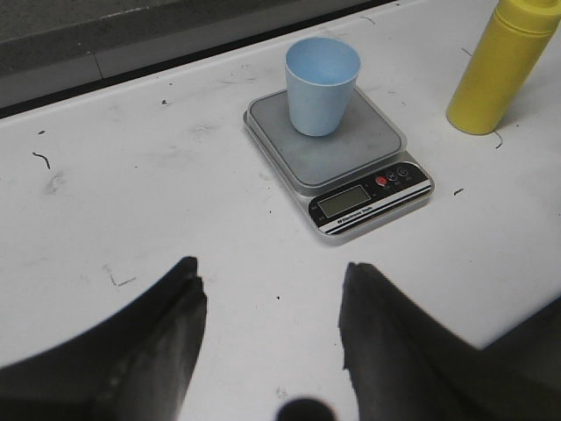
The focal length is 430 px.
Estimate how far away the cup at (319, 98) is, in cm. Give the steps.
True span ≈ 10.1 cm
Opposite edges: (317, 136), (324, 37)
Apparent span = √((324 - 317)² + (136 - 37)²) = 99 px
Distance = focal length · true span / apparent span = 430 · 10.1 / 99 = 43.9 cm
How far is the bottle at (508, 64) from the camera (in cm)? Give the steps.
True span ≈ 6.2 cm
Opposite edges: (476, 48), (528, 74)
Apparent span = √((528 - 476)² + (74 - 48)²) = 58 px
Distance = focal length · true span / apparent span = 430 · 6.2 / 58 = 46.0 cm
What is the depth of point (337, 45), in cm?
44.4
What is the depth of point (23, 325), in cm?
38.0
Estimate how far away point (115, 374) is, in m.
0.065
